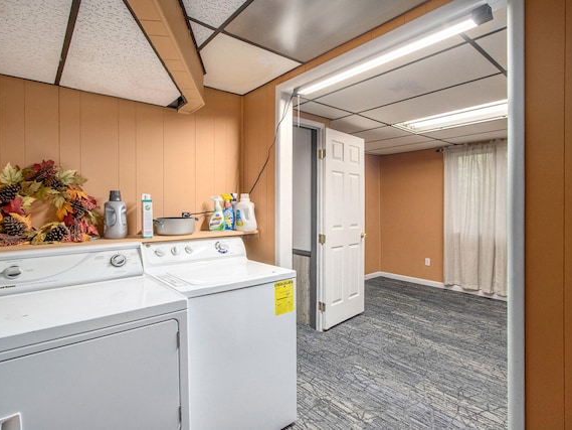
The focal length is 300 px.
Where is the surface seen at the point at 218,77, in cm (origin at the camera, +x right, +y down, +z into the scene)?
(-48, -98, 211)

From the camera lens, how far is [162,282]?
151cm

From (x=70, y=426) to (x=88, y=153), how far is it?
144cm

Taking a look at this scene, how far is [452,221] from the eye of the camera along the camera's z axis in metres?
4.49

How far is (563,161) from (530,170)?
9 centimetres

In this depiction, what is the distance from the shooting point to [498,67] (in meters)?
1.99

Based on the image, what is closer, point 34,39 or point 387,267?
point 34,39

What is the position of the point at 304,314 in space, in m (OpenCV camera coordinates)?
(0.20, 1.09, 3.25)

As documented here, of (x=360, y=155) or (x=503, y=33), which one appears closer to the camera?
(x=503, y=33)

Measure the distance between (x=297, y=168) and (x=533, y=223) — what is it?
7.97 ft

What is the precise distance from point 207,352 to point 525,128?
5.26 feet

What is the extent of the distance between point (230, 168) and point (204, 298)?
51.2 inches

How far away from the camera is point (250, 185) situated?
2413 millimetres

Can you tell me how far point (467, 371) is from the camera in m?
2.36

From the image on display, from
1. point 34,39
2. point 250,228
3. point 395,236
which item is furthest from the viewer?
point 395,236

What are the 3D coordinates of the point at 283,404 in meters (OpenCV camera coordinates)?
(-0.01, 1.08, 1.69)

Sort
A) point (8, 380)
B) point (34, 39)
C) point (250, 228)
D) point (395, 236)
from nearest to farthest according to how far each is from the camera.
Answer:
point (8, 380), point (34, 39), point (250, 228), point (395, 236)

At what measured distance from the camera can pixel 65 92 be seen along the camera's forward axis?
1.72 metres

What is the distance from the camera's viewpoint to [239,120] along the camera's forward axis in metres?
2.49

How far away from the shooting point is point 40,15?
109 centimetres

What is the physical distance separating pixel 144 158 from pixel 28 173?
2.04ft

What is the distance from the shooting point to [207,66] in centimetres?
196
